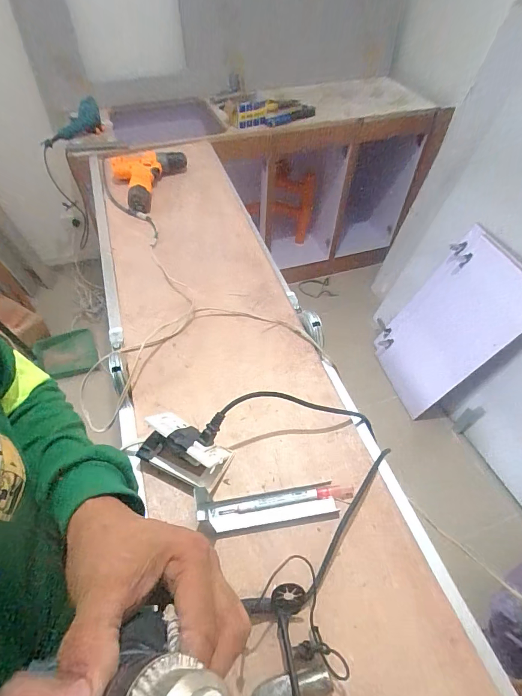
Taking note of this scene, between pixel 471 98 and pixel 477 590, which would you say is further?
pixel 471 98

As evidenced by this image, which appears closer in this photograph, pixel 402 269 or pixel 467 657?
pixel 467 657

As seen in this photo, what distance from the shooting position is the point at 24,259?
6.216 feet

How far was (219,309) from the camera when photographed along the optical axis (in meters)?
0.674

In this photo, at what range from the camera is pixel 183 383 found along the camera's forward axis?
0.582 m

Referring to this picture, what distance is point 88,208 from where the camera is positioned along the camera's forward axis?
1487 mm

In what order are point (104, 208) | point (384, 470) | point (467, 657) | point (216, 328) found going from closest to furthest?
point (467, 657) → point (384, 470) → point (216, 328) → point (104, 208)

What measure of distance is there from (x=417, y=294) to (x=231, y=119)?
3.334 ft

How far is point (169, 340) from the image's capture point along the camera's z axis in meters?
0.628

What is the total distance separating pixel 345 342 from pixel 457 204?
2.443 feet

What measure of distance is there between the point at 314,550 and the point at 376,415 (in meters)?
1.399

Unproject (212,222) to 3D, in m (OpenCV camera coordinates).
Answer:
(-0.111, -0.284, 0.852)

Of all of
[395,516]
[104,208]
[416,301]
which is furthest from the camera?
[416,301]

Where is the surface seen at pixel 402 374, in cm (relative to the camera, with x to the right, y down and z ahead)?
(62.3, 12.1, 164.3)

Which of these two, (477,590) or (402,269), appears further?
(402,269)

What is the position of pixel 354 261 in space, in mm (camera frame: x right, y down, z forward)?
(514, -472, 2095)

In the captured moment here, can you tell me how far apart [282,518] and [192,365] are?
0.908ft

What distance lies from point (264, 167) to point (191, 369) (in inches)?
56.52

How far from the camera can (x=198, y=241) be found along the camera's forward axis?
0.802 m

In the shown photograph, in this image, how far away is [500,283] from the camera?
52.22 inches

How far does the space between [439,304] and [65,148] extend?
5.047 ft

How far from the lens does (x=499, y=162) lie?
1.391 metres

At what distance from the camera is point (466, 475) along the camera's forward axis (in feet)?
4.771
